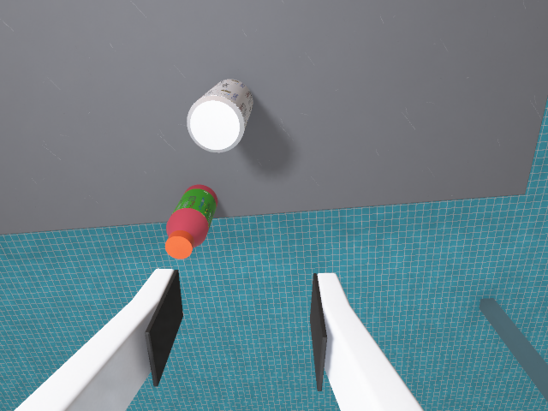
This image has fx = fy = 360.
Find the distance between the bottle at pixel (190, 221) and the camera. Report lengths in cm. Reply in plain English. Answer: From the lens, the bottle at pixel (190, 221) is about 41.2 cm away.
What's the z-distance of point (30, 368) from the camera? Report lengths in cm. Reply in plain English. Answer: Looking through the camera, point (30, 368) is about 188.2 cm away.
Distance of point (228, 199) from the lens? Report lengths in cm. Reply in plain English. Answer: From the look of it, point (228, 199) is 50.6 cm from the camera.
Estimate the real-world distance between the bottle at pixel (190, 221) and the can at pixel (220, 116). Report lengths in cm. Reply in plain English. Answer: Going straight from the bottle at pixel (190, 221) to the can at pixel (220, 116) covers 14.2 cm.
How far is point (547, 343) to point (367, 104)? Report lengths in cm. Reply in plain English. Answer: Between point (547, 343) and point (367, 104), the distance is 198.5 cm.
